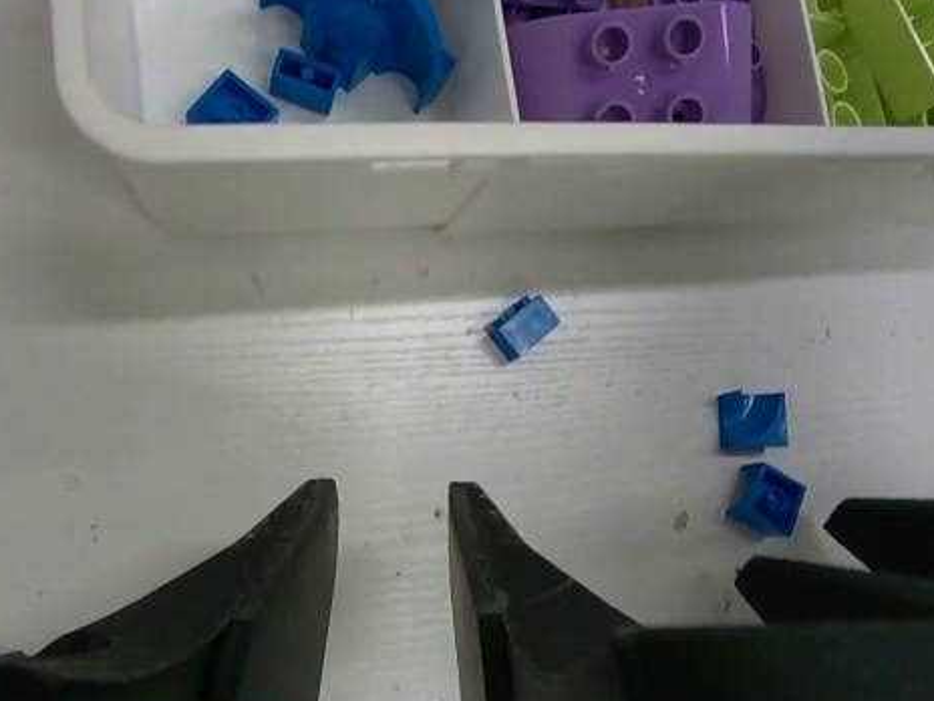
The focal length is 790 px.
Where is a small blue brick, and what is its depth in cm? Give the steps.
Location: (524, 325)
Edges: (498, 347), (546, 307)
Size in the image = sqrt((546 - 498)^2 + (347 - 307)^2) = 62 px
True size: about 1.7 cm
Depth = focal length * true size / size in the image = 790 * 1.7 / 62 = 21.7 cm
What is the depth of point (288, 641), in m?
0.096
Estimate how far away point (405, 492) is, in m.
0.198
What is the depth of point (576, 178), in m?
0.168
